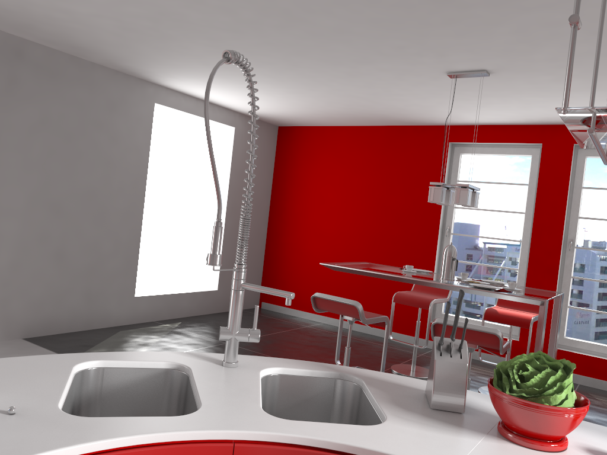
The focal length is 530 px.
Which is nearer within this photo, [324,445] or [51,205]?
[324,445]

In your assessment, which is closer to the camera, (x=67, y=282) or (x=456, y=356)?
(x=456, y=356)

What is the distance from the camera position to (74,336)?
497 centimetres

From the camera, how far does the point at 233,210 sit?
6866mm

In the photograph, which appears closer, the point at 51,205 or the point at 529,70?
the point at 529,70

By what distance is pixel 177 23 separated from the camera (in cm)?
366

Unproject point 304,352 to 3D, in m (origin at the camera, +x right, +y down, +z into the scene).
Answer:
(0.01, 1.26, 5.29)

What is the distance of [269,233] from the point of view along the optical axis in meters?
7.47

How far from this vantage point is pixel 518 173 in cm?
577

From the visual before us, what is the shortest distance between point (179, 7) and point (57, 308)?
10.1 ft

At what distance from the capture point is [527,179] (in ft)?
18.8

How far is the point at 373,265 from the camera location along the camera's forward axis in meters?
4.59

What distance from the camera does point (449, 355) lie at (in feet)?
4.72

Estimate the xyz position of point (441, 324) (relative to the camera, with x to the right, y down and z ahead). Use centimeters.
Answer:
(81, 57, 307)

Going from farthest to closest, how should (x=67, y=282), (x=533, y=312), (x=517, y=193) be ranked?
(x=517, y=193)
(x=67, y=282)
(x=533, y=312)

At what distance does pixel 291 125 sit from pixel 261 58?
2.99 meters

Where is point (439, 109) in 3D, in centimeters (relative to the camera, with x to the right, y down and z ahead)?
(139, -121, 538)

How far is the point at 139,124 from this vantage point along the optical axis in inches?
217

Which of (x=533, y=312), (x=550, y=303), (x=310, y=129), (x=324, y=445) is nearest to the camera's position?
(x=324, y=445)

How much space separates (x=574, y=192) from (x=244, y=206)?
489 centimetres

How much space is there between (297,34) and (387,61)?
2.57 feet

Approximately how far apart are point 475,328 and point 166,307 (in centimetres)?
405

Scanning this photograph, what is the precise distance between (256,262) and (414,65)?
4058 millimetres
